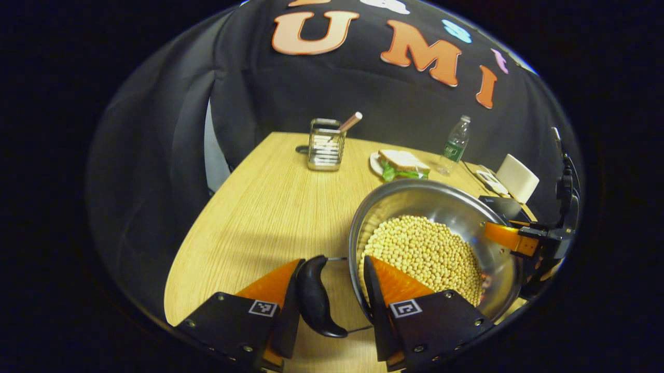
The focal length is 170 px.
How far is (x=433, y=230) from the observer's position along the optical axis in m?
0.218

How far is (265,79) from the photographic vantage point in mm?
478

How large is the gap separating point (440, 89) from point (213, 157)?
41.48 inches

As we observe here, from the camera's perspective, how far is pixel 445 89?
45.3cm

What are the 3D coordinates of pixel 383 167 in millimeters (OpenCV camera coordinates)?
(123, -59, 381)

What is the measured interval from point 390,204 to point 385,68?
0.585 metres

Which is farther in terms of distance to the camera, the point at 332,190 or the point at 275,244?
the point at 332,190

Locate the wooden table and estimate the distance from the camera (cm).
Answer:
[270, 207], 23.0 cm

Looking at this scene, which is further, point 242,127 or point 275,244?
point 242,127

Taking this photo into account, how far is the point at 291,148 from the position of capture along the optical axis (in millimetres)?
408

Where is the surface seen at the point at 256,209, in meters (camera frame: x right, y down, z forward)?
(-0.111, 0.034, 0.221)

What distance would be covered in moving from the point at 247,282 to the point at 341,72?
688 millimetres

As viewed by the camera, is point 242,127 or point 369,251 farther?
point 242,127

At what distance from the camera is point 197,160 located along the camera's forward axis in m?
0.457

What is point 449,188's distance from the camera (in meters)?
0.219

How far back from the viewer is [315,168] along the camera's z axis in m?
0.331

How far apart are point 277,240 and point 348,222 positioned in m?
0.103

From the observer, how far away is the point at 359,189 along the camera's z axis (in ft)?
1.013
